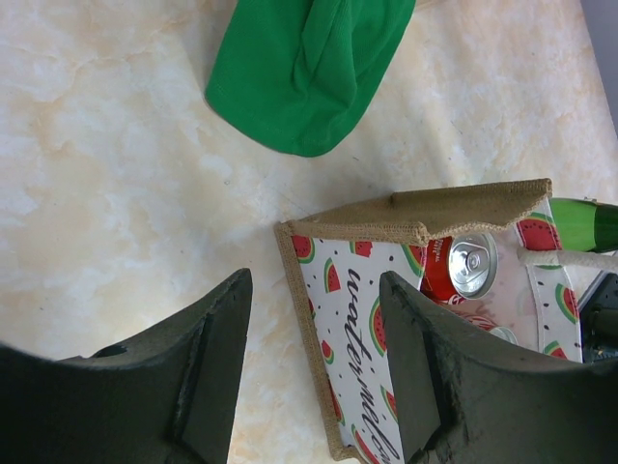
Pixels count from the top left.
How far is point (462, 195) from where the picture was taken? I need it in mm. Digits only.
292
how far away is the can @ (471, 263) from the camera in this shot
I need it in mm. Digits only.
264
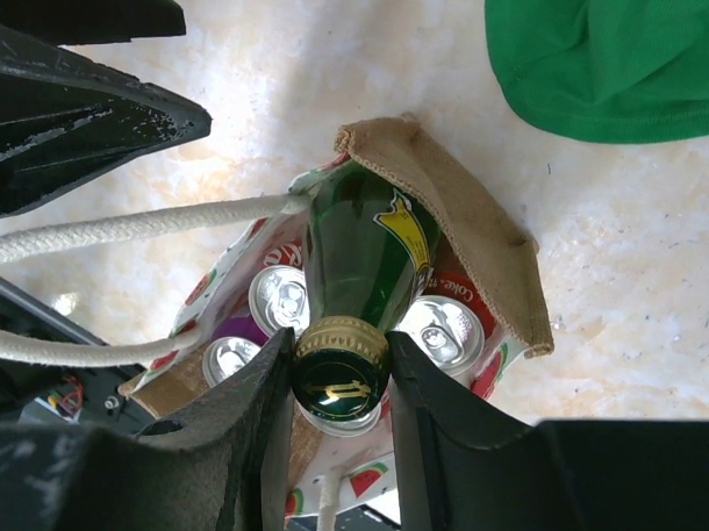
How far is the beverage @ (360, 262) from where the picture was taken? I need it in mm. Digits only.
158
how far away is point (316, 365) from the camera in this shot
I need it in mm. Digits only.
120
